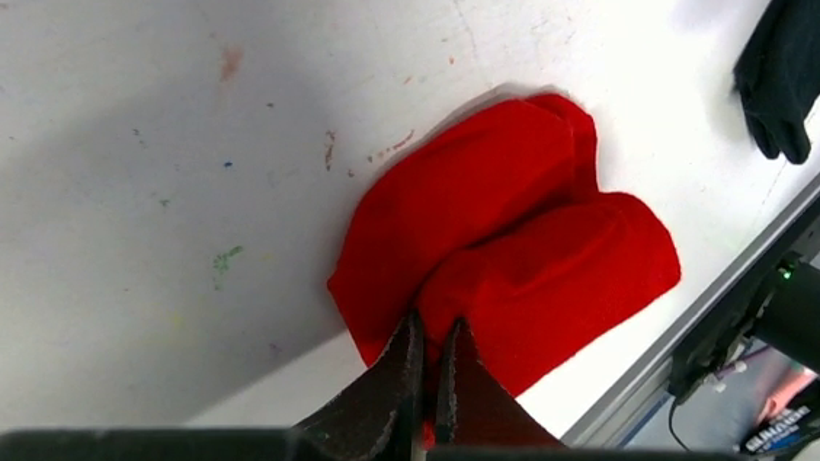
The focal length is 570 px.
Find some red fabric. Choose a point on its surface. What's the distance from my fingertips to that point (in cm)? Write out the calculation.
Where the fingertips would meet: pixel (440, 330), depth: about 14.9 cm
Red fabric: pixel (489, 229), depth: about 15.0 cm
Ahead = object depth - fingertip depth = 15.0 - 14.9 = 0.1 cm
Right of the fingertips: about 1.3 cm
Down from the fingertips: about -2.6 cm
Distance = sqrt(ahead^2 + right^2 + down^2) = sqrt(0.1^2 + 1.3^2 + (-2.6)^2) = 2.9 cm
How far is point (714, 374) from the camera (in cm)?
41.0
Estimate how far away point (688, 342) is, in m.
0.35
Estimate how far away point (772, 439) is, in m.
0.76
